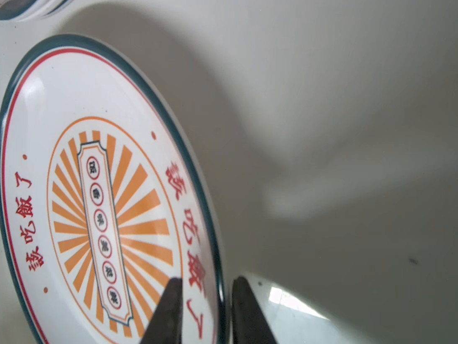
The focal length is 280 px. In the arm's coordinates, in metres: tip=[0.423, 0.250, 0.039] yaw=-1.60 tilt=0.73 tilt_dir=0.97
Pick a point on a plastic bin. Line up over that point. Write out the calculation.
Plastic bin: pixel (371, 14)
Going straight down, the gripper lands at: (204, 290)
Gap right in the picture ≈ 0.045 m
Gap up in the picture ≈ 0.079 m
Picture right, in the arm's axes = (cos(yaw), sin(yaw)) = (cos(-1.60), sin(-1.60)) = (-0.029, -1.000)
Picture up, in the arm's axes = (-sin(yaw), cos(yaw)) = (1.000, -0.029)
Move = gap right * picture right + gap up * picture up = 0.045 * (-0.029, -1.000) + 0.079 * (1.000, -0.029) = (0.078, -0.047) m
Target = tip + move = (0.423, 0.250) + (0.078, -0.047) = (0.501, 0.203) m
Distance to move = sqrt(0.078^2 + (-0.047)^2) = 0.091 m
Lined up already (within 0.02 m)? 0.091 >= 0.02, so no
